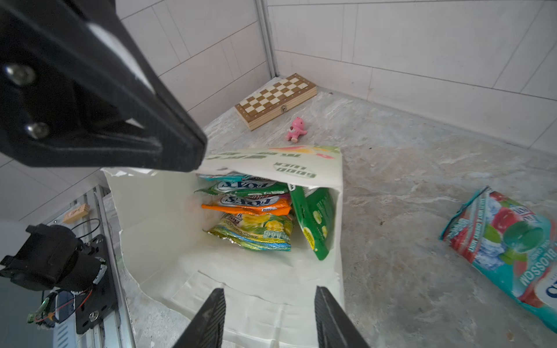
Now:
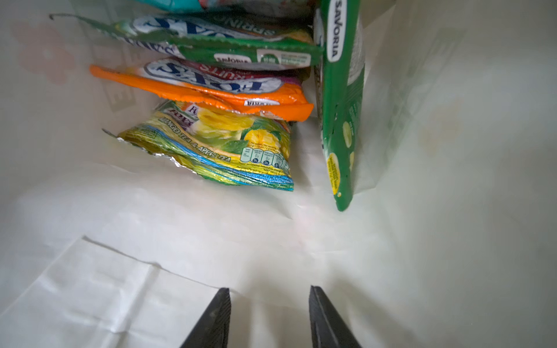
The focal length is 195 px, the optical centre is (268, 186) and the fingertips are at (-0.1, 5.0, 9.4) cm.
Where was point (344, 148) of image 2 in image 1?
[314, 224]
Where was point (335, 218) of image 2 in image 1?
[317, 264]
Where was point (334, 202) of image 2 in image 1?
[315, 255]
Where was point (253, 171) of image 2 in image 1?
[269, 241]
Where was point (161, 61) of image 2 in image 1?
[227, 197]
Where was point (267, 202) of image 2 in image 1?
[278, 259]
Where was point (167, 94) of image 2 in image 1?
[229, 211]
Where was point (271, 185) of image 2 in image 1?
[279, 248]
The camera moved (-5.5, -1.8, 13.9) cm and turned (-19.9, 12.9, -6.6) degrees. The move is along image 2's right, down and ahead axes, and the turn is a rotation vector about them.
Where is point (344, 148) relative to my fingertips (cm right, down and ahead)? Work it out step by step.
In image 1: (314, 224)
Lens distortion: small
Corrected for the turn = (314, 224) rotated by (19.9, -12.9, 6.6) degrees = (268, 158)
Parallax in x = 268 − 344 = -76 px
Pixels from centre = 268 − 268 = 0 px
Depth = (focal length × move right − pixels from centre × move ahead) ÷ parallax = (195 × (-5.5) − 0 × 13.9) ÷ (-76) = (-1072.5 − 0) ÷ (-76) = -1072.5 ÷ (-76) = 14.1 cm
Right of the camera = (x − centre x) × depth ÷ focal length = (344 − 268) × 14.1 ÷ 195 = 5.5 cm
Down from the camera = (y − centre y) × depth ÷ focal length = (148 − 186) × 14.1 ÷ 195 = -2.7 cm
Offset = (right, down, depth) − fingertips = (5.5, -2.7, 14.1) − (-0.1, 5.0, 9.4) = (5.6, -7.7, 4.7) cm
If I closed now, would that point be between the fingertips? no
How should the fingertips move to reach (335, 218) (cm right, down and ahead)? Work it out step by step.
In image 1: (317, 264)
Lens distortion: small
Corrected for the turn = (317, 264) rotated by (19.9, -12.9, 6.6) degrees = (265, 194)
Parallax in x = 265 − 335 = -70 px
Pixels from centre = 265 − 268 = -3 px
Depth = (focal length × move right − pixels from centre × move ahead) ÷ parallax = (195 × (-5.5) − (-3) × 13.9) ÷ (-70) = (-1072.5 − (-41.7)) ÷ (-70) = -1030.8 ÷ (-70) = 14.7 cm
Right of the camera ≈ 5.1 cm
Down from the camera ≈ 2.2 cm
Offset = (right, down, depth) − fingertips = (5.1, 2.2, 14.7) − (-0.1, 5.0, 9.4) = (5.2, -2.8, 5.3) cm
If I closed now, would that point be between the fingertips? no
